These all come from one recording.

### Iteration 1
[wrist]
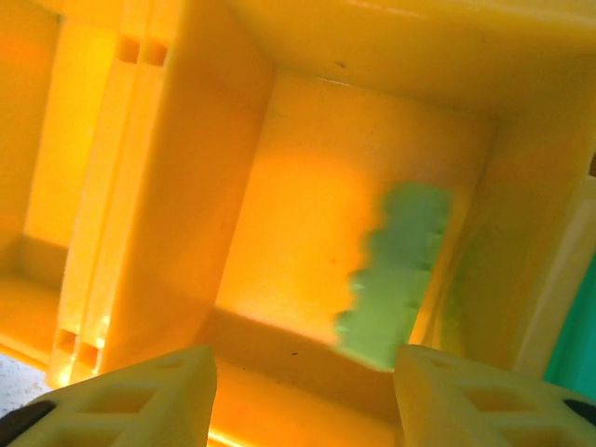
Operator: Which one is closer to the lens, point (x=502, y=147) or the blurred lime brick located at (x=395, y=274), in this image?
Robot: point (x=502, y=147)

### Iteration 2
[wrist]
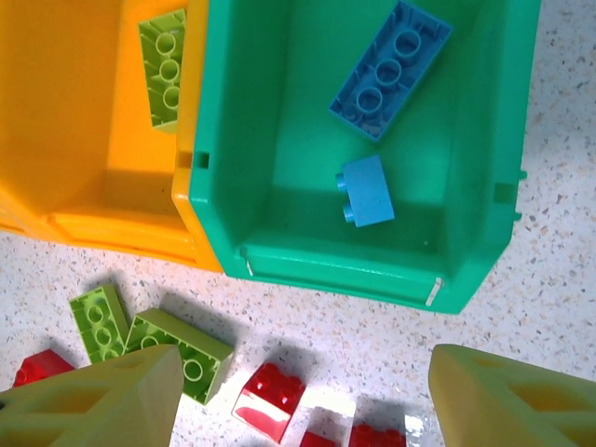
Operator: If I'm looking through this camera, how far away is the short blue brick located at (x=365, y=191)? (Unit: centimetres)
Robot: around 17.7 centimetres
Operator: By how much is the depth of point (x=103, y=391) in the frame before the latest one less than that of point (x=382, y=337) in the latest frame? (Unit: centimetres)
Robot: 14.4 centimetres

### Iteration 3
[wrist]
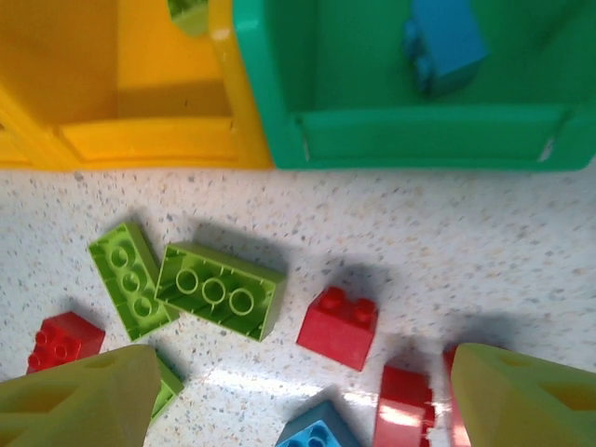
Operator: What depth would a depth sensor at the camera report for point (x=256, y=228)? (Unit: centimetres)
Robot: around 20.1 centimetres
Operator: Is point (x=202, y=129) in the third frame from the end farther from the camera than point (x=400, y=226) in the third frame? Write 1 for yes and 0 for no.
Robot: 0

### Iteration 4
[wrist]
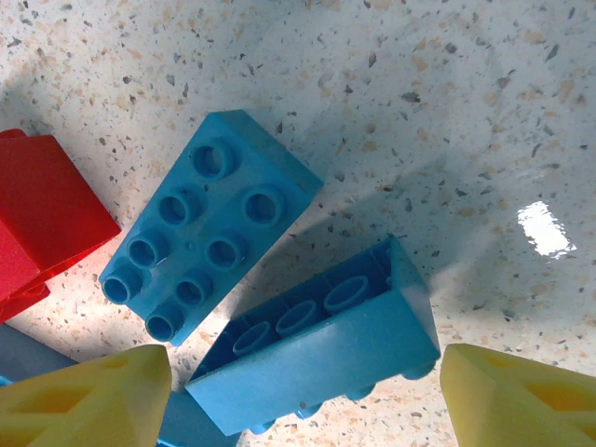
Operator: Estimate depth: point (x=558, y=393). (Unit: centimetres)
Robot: around 7.0 centimetres
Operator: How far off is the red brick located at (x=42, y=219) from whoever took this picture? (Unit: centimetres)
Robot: around 10.1 centimetres
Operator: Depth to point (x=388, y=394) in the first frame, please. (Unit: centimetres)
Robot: around 16.4 centimetres
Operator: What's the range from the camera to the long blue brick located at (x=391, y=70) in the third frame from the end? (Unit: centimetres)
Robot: around 18.1 centimetres
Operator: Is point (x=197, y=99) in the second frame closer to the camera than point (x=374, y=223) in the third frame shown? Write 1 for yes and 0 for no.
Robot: 1
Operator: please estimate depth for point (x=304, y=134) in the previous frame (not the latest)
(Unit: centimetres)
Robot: around 14.5 centimetres
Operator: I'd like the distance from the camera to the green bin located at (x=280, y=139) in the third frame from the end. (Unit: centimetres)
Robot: around 21.7 centimetres
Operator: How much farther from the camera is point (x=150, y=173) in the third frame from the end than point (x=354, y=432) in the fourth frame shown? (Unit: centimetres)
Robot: 11.3 centimetres
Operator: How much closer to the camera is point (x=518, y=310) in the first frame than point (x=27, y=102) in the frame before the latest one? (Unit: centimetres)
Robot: 8.2 centimetres
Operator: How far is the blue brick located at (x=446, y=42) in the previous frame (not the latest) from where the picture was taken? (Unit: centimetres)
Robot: around 13.9 centimetres
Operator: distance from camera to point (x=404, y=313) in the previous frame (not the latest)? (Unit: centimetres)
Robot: around 18.2 centimetres
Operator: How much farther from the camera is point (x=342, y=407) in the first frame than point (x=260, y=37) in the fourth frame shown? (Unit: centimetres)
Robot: 7.5 centimetres
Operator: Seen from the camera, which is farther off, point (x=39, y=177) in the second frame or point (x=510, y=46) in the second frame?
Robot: point (x=39, y=177) in the second frame
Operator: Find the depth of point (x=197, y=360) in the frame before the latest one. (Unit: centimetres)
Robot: around 21.5 centimetres
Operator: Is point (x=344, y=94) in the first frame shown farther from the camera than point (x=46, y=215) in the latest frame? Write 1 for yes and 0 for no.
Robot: 1
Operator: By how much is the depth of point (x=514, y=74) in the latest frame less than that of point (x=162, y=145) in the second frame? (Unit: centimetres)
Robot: 15.5 centimetres
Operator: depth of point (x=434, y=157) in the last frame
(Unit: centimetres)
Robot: around 9.3 centimetres
